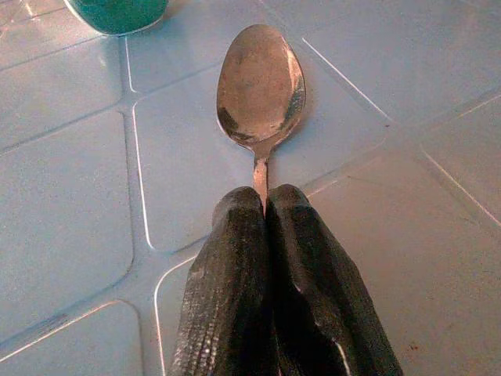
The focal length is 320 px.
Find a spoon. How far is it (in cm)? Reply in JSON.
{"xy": [261, 87], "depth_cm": 14.1}
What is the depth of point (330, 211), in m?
0.111
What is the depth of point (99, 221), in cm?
12.4
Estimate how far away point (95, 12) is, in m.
0.216
